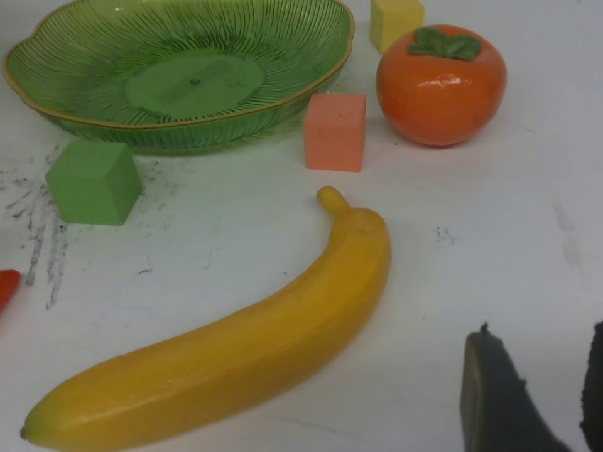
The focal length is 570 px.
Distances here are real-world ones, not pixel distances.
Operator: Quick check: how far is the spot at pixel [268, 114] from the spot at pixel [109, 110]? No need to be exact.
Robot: ~14 cm
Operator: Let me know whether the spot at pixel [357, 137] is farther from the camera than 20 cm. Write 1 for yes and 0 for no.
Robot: 1
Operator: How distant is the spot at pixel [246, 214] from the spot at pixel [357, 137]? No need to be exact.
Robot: ~8 cm
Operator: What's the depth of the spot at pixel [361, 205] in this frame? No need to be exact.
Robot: ~33 cm
